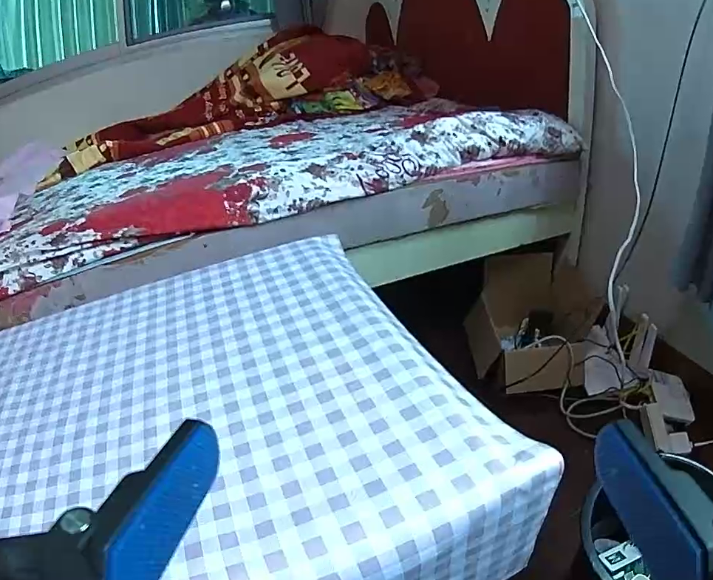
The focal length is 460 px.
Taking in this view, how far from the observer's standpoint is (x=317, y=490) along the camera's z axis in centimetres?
31.8

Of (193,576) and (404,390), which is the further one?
(404,390)

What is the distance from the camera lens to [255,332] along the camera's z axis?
51.8cm

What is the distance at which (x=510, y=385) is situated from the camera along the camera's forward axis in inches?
36.65

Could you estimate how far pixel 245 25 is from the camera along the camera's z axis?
1.874 meters

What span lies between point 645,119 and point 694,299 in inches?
16.82

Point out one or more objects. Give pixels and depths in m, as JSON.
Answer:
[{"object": "bucket", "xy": [604, 578], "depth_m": 0.361}, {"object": "low table", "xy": [240, 382], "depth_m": 0.443}]

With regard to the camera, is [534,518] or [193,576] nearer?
[193,576]

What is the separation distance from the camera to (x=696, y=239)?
0.626 metres

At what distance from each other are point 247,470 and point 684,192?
0.972m

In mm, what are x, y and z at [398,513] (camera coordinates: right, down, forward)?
(27, 157, 290)

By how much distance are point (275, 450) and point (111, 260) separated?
1.701 feet

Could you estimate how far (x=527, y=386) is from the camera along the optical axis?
930 mm

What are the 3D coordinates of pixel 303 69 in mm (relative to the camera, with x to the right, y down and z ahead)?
(-197, -755, 1423)

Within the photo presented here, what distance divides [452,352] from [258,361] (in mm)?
738

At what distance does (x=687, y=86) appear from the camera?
2.239 ft

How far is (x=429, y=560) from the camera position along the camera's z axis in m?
0.291

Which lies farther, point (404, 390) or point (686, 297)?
point (686, 297)
